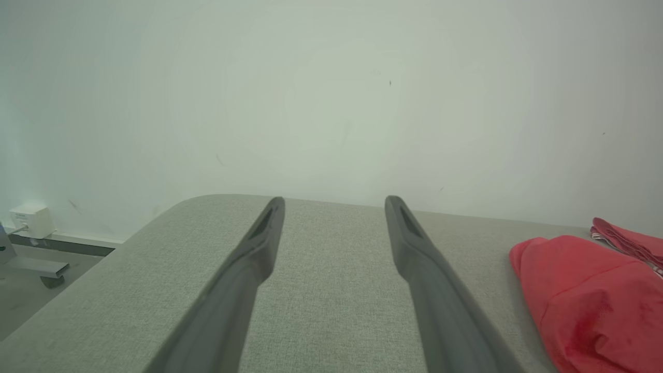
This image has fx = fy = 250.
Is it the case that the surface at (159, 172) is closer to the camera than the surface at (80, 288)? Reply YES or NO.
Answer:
NO.
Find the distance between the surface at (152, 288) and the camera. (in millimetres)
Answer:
279 millimetres.
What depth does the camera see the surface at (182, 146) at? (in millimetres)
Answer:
639 millimetres.
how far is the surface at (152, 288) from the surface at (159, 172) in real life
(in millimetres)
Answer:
499 millimetres.
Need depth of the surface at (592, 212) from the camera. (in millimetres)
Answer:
675 millimetres.
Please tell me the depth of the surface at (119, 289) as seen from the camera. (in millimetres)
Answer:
277 millimetres.
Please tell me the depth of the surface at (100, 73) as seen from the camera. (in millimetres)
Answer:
580 millimetres.
